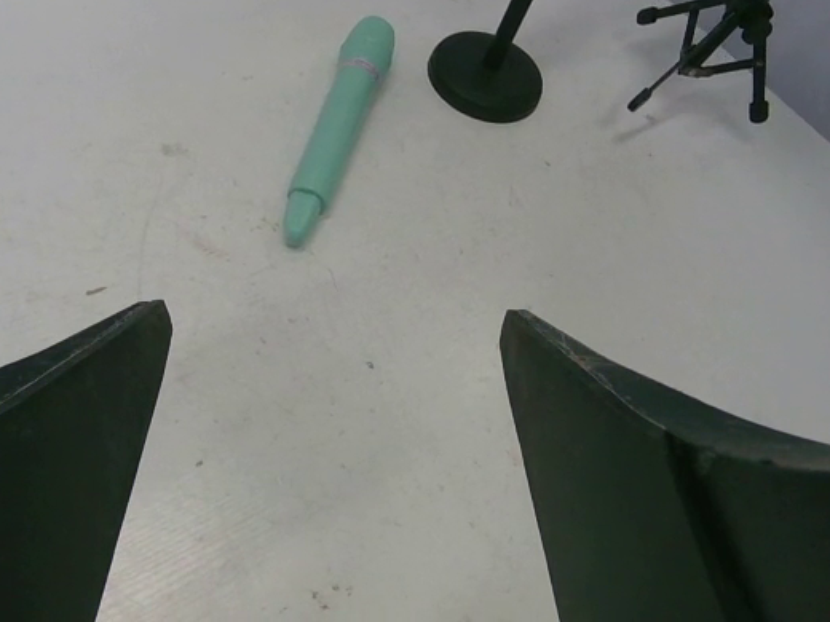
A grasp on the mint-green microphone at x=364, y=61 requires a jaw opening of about 3 centimeters.
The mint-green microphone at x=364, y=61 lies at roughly 52 centimeters from the camera.
